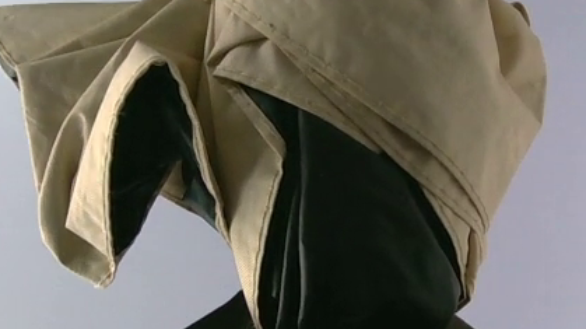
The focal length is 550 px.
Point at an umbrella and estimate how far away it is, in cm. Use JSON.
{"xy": [329, 90], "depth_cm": 8.2}
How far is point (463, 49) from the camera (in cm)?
8.8
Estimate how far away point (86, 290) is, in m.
0.628
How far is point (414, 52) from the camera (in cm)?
8.5
